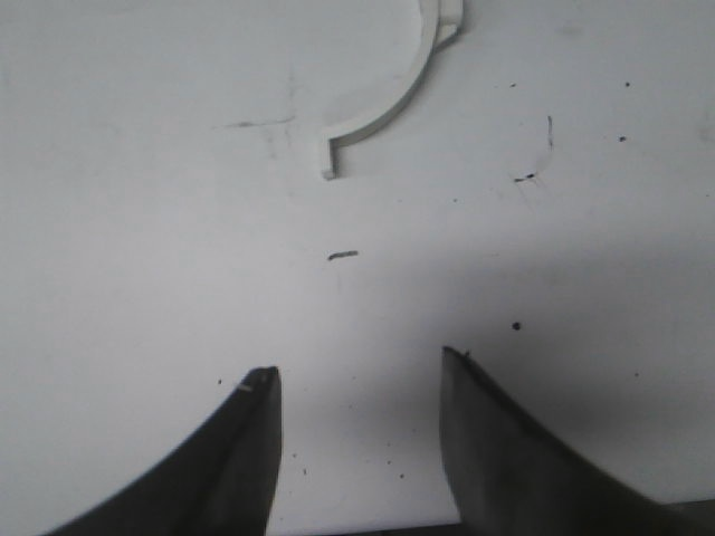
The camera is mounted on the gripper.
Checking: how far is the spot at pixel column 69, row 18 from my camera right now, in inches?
About 11.3 in
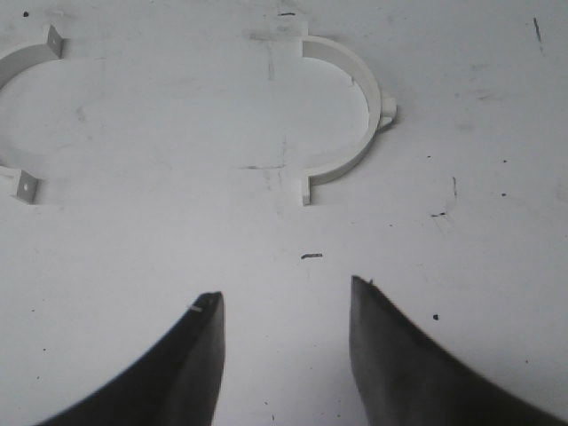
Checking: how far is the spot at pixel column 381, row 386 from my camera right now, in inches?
About 3.5 in
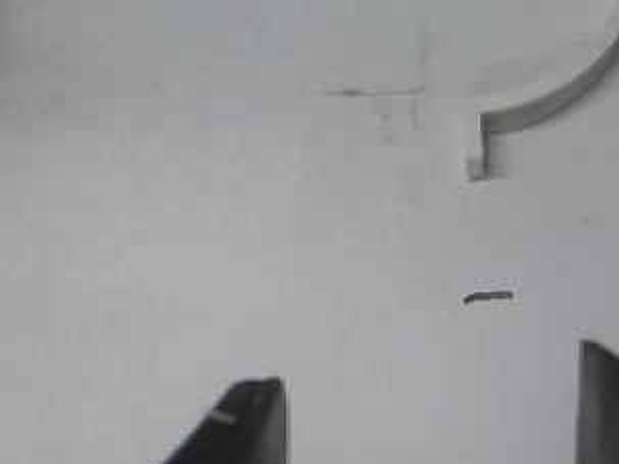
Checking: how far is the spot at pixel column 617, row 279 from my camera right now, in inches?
About 12.2 in
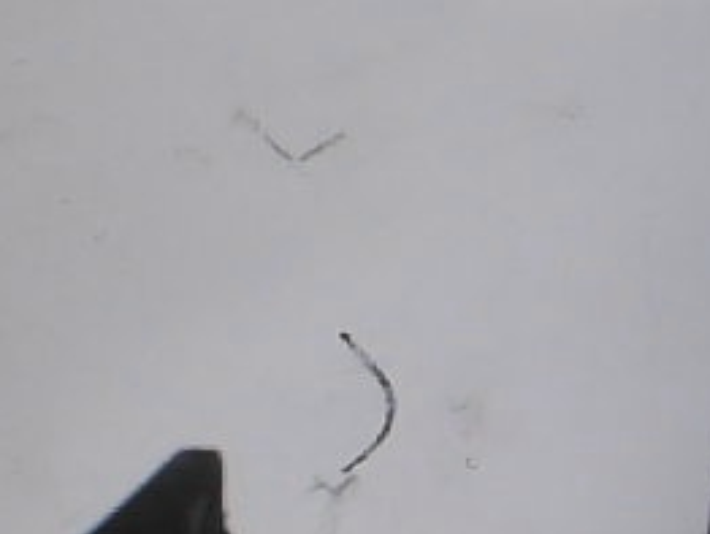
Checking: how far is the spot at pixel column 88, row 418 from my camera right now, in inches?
About 14.6 in
